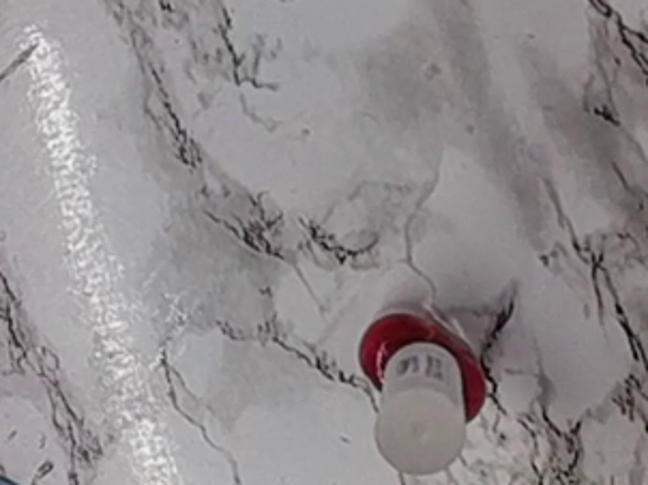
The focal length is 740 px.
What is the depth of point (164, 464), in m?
0.198
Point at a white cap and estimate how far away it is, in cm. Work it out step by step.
Pixel: (421, 419)
Edges: (380, 408), (464, 408)
Size in pixels = 464 - 380 = 84 px
True size ≈ 1.3 cm
Distance from the camera = focal length * true size / size in pixels = 740 * 1.3 / 84 = 11.5 cm
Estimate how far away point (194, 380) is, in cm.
20.0
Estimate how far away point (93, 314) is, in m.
0.202
